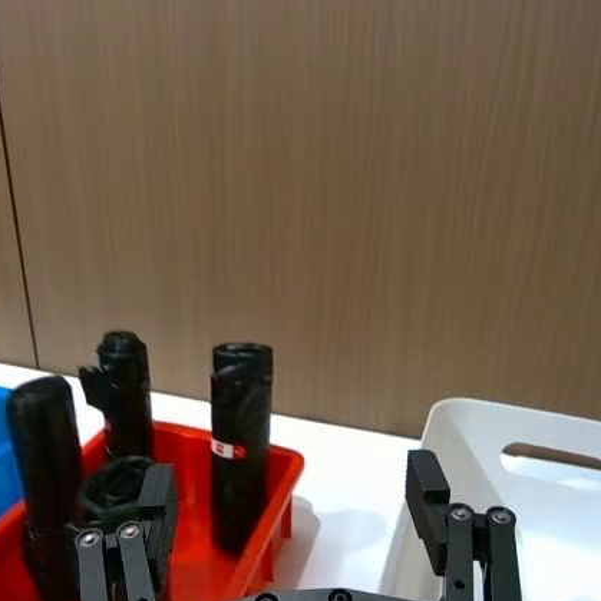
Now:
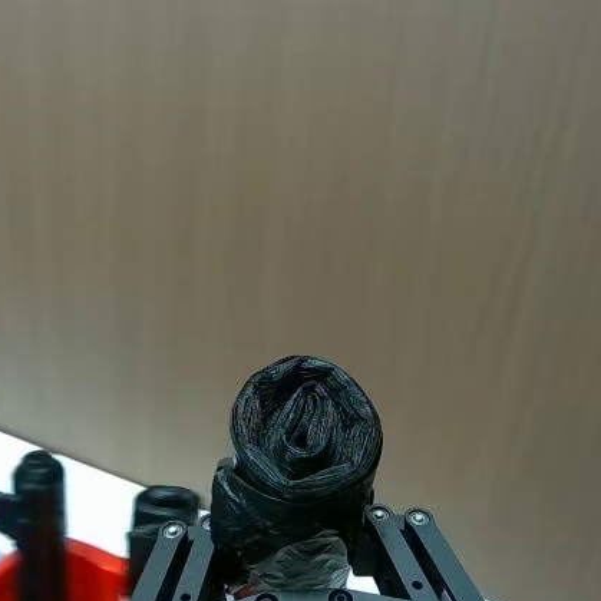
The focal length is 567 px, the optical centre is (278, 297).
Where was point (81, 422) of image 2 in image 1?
hidden
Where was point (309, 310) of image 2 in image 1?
[332, 203]
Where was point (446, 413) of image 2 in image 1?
[463, 277]
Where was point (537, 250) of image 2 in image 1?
[527, 114]
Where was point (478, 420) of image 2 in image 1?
[491, 279]
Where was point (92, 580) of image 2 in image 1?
[172, 450]
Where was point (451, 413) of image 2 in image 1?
[467, 276]
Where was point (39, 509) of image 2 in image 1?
[126, 376]
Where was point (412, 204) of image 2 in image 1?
[416, 90]
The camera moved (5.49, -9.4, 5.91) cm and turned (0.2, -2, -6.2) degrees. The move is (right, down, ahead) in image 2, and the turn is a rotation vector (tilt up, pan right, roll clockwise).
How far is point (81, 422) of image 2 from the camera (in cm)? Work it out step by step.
In image 1: hidden, so can't triangulate
Depth ≈ 63.3 cm
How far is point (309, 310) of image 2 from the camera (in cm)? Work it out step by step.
In image 1: (332, 203)
Lens distortion: small
Corrected for the turn = (332, 203) rotated by (-0.2, 2, 6.2) degrees = (362, 212)
Parallax in y = 212 − 310 = -98 px
Pixels from centre = 212 − 297 = -85 px
Depth = (focal length × move down − pixels from centre × move ahead) ÷ parallax = (567 × (-9.4) − (-85) × 5.91) ÷ (-98) = (-5329.8 − (-502.35)) ÷ (-98) = -4827.45 ÷ (-98) = 49.3 cm
